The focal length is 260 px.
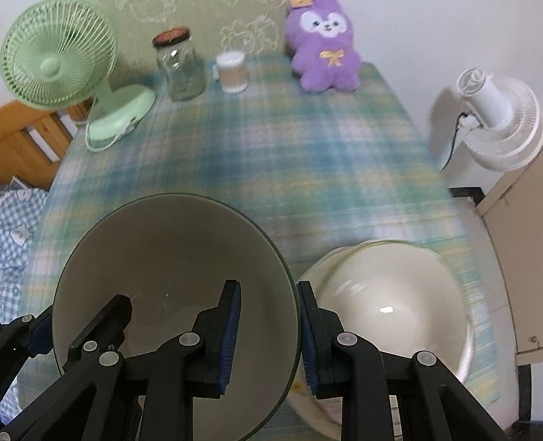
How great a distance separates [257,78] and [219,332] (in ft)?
1.750

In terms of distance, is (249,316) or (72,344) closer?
(72,344)

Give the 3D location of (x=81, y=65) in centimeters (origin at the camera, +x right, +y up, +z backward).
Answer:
(-28.5, 23.6, -27.1)

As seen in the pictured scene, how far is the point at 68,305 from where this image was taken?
10.6 cm

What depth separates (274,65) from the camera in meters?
0.517

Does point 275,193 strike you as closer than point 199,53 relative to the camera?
Yes

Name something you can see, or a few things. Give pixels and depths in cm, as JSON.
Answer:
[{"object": "jar", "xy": [181, 66], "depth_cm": 39.3}, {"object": "bowl", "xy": [176, 292], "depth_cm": 15.5}, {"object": "table", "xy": [310, 168], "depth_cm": 37.1}]

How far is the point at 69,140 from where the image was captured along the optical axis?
61.4cm

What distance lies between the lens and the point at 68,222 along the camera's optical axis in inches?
13.63

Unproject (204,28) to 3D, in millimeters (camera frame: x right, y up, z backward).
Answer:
(-142, 417, -450)

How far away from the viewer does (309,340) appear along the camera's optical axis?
0.080 metres

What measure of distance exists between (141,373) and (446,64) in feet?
2.802

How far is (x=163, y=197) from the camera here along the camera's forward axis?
12.8 cm

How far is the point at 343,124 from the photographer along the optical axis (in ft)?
1.365

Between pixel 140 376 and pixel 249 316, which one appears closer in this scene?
pixel 140 376

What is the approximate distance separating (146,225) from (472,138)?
769mm

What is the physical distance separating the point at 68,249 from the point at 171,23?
1.617 feet

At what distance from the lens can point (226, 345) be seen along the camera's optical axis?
78mm
